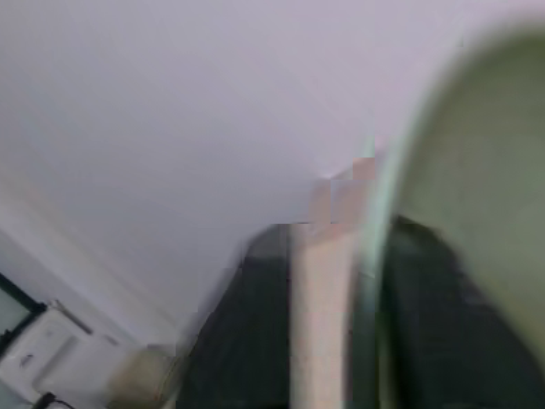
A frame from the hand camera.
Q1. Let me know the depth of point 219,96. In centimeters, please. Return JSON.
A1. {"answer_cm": 90.2}

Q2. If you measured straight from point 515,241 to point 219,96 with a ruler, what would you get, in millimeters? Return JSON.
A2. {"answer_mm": 811}

